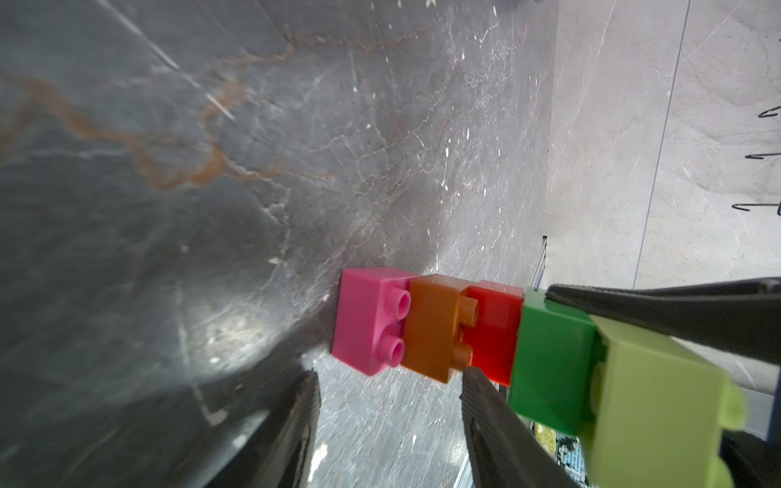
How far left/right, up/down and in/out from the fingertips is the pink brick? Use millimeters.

5 mm to the left; 28 mm up; 11 mm forward

